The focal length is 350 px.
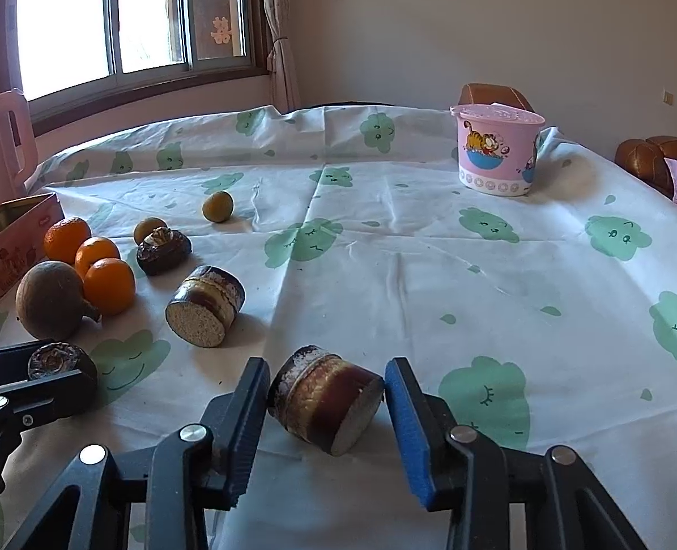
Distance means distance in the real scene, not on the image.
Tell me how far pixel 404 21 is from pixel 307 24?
713 millimetres

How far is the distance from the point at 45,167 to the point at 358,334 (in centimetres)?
65.0

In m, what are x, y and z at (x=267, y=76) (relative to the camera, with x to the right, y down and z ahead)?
(-0.487, -1.389, 2.114)

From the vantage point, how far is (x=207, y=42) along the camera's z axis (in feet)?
5.50

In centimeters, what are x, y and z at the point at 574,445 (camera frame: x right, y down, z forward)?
(9.6, 6.8, 10.4)

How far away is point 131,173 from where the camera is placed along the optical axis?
16.30 inches

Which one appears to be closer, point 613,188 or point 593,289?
point 593,289

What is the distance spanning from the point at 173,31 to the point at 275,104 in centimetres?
93.7

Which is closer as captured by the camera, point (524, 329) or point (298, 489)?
point (298, 489)

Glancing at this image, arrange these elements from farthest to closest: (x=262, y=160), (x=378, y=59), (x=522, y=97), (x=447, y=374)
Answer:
(x=378, y=59) > (x=522, y=97) > (x=262, y=160) > (x=447, y=374)

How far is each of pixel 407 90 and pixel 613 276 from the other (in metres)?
2.39

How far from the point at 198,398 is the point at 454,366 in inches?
4.51

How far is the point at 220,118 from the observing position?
441mm

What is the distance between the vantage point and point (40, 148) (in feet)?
2.90

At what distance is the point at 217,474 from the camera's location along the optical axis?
6.7cm

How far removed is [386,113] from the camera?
0.42m

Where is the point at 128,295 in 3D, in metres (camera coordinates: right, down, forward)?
(-0.125, 0.012, 0.180)

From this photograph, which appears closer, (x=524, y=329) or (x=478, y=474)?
(x=478, y=474)

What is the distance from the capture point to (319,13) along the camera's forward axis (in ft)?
6.61

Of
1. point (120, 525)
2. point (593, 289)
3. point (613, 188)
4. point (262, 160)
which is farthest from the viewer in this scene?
point (262, 160)

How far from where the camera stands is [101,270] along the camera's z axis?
6.74 inches

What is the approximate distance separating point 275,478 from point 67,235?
254mm

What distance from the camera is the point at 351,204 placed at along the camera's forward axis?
0.968 feet
